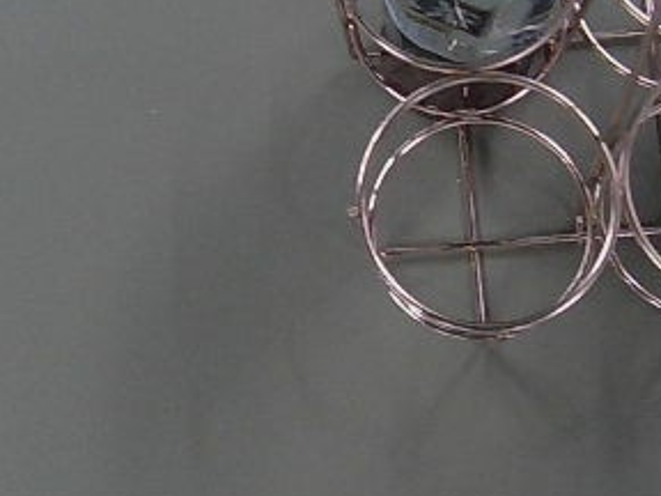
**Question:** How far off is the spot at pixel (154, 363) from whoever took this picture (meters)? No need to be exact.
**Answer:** Around 0.48 m.

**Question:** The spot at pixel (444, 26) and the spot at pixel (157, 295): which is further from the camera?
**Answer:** The spot at pixel (157, 295).

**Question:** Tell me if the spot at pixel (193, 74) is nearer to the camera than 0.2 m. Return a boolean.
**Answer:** False

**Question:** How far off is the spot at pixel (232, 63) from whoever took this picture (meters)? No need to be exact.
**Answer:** Around 0.50 m.

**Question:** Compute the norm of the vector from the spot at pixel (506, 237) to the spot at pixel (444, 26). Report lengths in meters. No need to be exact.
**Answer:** Around 0.12 m.

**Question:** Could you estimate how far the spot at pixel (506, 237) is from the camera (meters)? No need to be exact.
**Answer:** Around 0.48 m.

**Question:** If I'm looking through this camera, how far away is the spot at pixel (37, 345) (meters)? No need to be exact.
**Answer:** Around 0.48 m.

